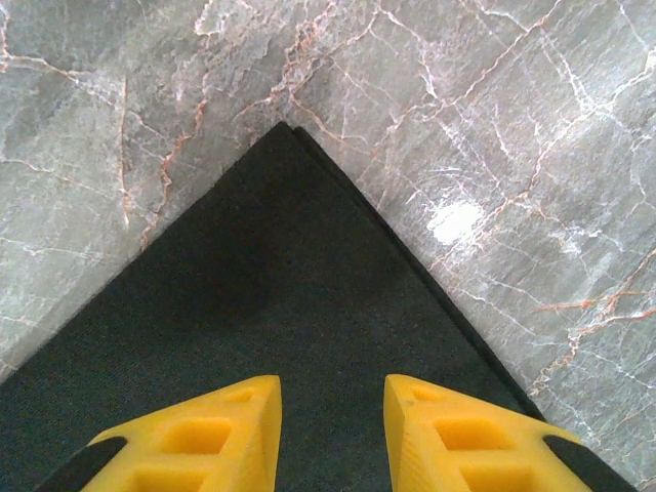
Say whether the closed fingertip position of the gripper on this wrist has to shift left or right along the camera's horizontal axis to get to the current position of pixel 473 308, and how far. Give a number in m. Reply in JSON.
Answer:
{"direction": "right", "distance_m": 0.045}

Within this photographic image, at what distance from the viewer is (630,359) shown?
149 mm

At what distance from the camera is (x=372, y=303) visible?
4.81 inches

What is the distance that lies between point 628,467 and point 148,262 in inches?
8.30

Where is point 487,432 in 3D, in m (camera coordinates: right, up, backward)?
(0.027, -0.033, -0.070)

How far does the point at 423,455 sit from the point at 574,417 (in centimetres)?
13.2

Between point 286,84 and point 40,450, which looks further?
point 40,450

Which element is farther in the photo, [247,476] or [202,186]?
[202,186]

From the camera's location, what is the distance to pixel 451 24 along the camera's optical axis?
98 millimetres

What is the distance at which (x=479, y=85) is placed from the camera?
10.5 centimetres

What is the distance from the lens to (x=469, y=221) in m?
0.119

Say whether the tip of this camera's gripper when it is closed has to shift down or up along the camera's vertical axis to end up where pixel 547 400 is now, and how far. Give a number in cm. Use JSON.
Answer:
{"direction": "down", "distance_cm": 2.5}

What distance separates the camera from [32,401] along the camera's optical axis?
0.386ft

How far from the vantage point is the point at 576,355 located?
0.144 meters

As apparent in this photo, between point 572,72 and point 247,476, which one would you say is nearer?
point 247,476

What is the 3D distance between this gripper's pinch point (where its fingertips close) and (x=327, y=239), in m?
0.041

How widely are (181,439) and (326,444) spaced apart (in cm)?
8.3

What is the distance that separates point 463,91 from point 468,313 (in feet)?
0.225

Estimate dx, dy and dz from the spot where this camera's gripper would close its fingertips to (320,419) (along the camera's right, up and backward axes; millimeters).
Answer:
(-4, -25, -43)

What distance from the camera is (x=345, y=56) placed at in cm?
9.8

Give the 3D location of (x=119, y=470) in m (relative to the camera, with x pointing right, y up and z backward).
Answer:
(-0.030, -0.032, -0.056)

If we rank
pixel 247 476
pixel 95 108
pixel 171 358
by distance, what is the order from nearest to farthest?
pixel 247 476 < pixel 95 108 < pixel 171 358

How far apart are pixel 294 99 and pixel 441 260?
0.208 feet

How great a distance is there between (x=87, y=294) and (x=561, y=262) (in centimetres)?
14.3

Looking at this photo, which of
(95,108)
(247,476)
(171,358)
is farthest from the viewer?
(171,358)

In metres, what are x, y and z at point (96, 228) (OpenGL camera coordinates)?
(-0.061, 0.004, -0.103)

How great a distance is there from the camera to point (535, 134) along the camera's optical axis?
0.112m
